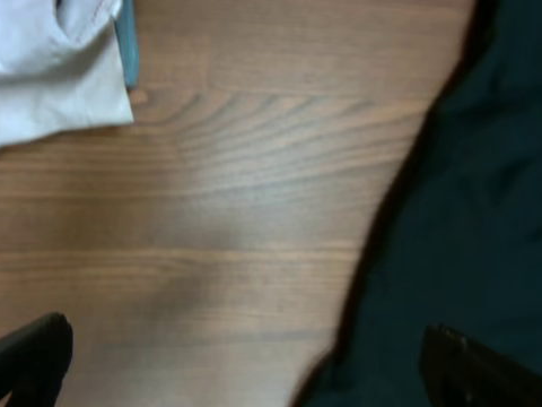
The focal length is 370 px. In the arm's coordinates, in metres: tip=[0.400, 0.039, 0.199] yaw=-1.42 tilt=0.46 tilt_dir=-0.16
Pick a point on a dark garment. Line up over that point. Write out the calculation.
Dark garment: at (484, 263)
Spot straight below the gripper: (210, 242)
Offset right in the picture ~ 0.243 m
Offset up in the picture ~ -0.022 m
Picture right, in the arm's axes = (cos(yaw), sin(yaw)) = (cos(-1.42), sin(-1.42)) = (0.150, -0.989)
Picture up, in the arm's axes = (-sin(yaw), cos(yaw)) = (0.989, 0.150)
Move = offset right * picture right + offset up * picture up = 0.243 * (0.150, -0.989) + (-0.022) * (0.989, 0.150) = (0.015, -0.244) m
Target = tip + move = (0.400, 0.039) + (0.015, -0.244) = (0.415, -0.205) m
Distance to move = sqrt(0.015**2 + (-0.244)**2) = 0.244 m
Lined up before the move (within 0.02 m)? 0.244 >= 0.02, so no
